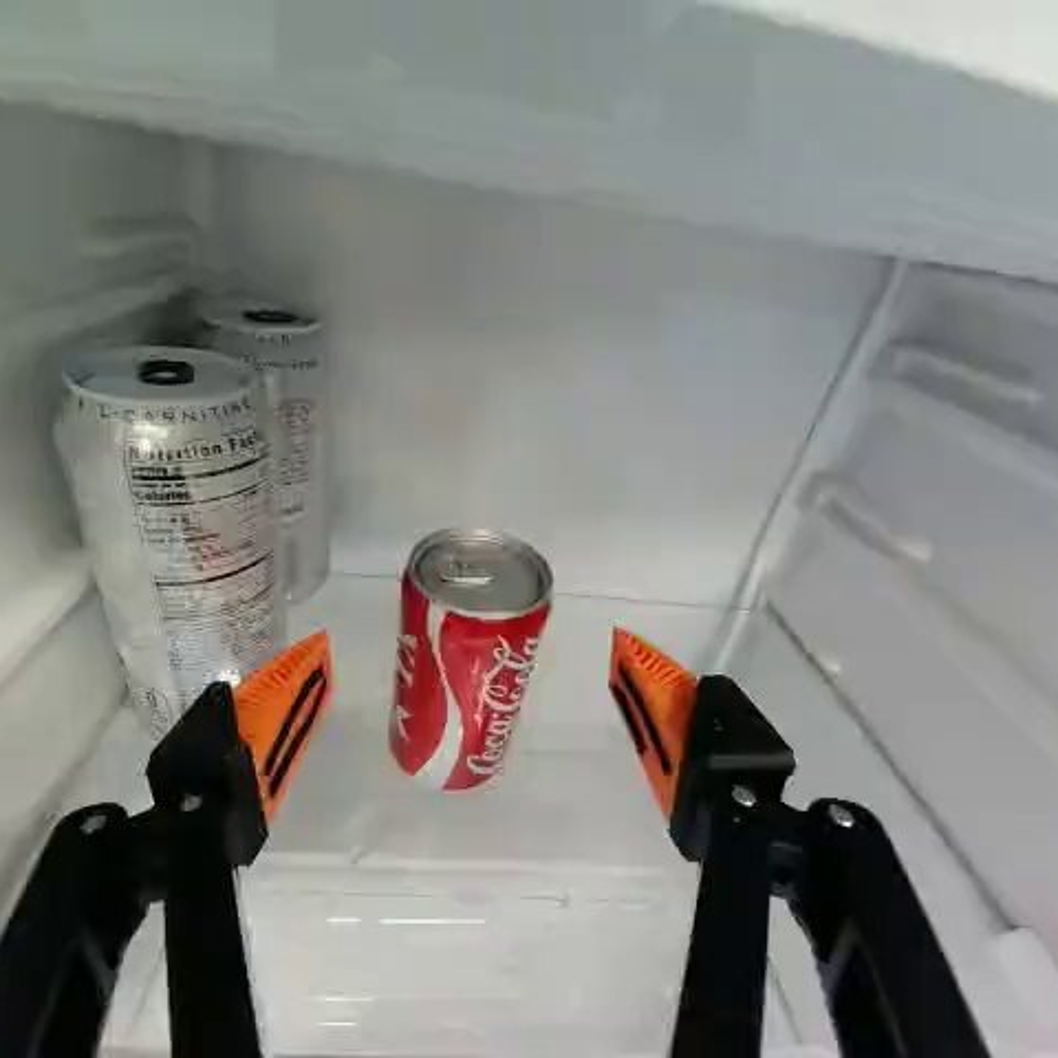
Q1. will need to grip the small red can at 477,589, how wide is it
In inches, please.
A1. 2.0

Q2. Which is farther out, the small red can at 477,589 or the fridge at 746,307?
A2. fridge

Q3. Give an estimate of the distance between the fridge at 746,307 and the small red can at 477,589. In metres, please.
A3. 0.234

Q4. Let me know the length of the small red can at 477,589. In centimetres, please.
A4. 11.1

